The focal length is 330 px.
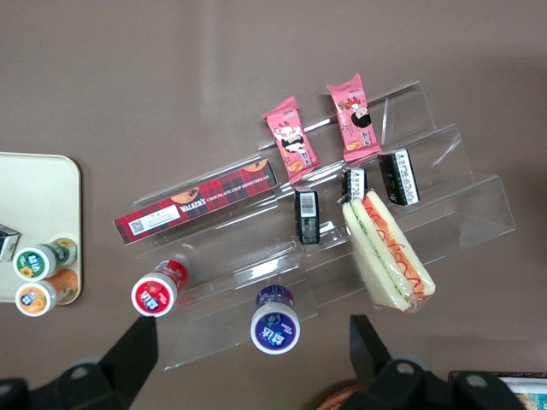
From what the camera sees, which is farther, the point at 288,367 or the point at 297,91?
the point at 288,367

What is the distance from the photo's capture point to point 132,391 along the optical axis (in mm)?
116

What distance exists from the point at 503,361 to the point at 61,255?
0.81m

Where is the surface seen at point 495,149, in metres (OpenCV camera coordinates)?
(0.383, -0.099, 0.573)

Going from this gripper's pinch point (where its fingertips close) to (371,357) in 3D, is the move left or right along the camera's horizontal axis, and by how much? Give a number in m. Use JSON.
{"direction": "right", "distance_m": 0.040}

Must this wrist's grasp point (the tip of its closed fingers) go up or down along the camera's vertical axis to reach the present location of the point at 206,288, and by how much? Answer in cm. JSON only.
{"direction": "down", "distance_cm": 9.3}

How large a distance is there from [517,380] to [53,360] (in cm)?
86.2

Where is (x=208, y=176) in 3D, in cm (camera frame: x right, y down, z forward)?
(-11.8, -5.0, 57.1)

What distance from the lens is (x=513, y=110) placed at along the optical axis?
566mm

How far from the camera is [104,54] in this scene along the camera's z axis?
551 millimetres

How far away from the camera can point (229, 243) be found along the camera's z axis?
1.909 feet

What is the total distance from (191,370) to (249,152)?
0.42m

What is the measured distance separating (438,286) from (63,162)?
2.301 feet

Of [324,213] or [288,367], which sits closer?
[324,213]

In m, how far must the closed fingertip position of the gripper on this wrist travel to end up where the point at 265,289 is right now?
0.29

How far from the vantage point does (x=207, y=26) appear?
0.55 m

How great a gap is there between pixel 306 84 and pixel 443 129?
24.9 centimetres

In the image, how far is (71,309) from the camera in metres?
0.59

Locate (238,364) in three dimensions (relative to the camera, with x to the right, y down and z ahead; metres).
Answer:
(-0.071, 0.295, 0.609)

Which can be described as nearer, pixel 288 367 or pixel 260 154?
pixel 260 154

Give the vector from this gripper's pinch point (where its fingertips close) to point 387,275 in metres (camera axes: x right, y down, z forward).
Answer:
(0.129, 0.023, 0.201)

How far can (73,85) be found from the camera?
1.822 ft

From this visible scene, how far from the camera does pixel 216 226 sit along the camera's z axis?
57.5cm

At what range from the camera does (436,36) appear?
21.77 inches

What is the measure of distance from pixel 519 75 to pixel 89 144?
75.0 cm
